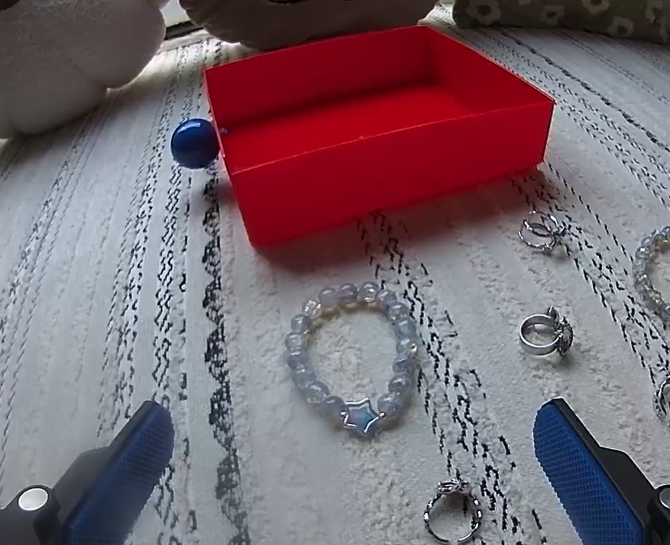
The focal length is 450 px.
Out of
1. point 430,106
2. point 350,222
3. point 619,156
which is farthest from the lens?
point 430,106

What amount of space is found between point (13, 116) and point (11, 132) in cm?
3.3

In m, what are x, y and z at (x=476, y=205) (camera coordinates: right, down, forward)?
(0.084, -0.040, 0.255)

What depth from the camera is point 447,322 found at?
201mm

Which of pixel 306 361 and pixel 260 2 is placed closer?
pixel 306 361

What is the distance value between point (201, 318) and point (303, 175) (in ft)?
0.291

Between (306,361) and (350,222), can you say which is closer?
(306,361)

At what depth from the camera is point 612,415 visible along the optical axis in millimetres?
156

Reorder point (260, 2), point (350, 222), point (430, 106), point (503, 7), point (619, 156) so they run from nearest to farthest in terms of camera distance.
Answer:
point (350, 222)
point (619, 156)
point (430, 106)
point (260, 2)
point (503, 7)

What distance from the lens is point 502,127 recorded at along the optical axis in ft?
0.775

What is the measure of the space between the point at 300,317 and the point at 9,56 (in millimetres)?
443

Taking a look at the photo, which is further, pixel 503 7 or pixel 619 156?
pixel 503 7

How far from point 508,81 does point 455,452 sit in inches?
9.55

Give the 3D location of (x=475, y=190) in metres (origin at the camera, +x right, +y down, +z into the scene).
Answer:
(0.087, -0.051, 0.264)

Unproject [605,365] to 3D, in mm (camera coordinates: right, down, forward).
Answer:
(123, 42, 173)

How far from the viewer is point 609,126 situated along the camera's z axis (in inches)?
12.31

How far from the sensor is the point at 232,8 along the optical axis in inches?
16.84

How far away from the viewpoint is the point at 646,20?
0.456 meters

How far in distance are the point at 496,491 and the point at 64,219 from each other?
33.7 cm

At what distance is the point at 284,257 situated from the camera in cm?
24.2

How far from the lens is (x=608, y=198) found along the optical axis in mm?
250

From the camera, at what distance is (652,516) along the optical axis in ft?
0.186

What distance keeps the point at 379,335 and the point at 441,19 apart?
51.4 centimetres
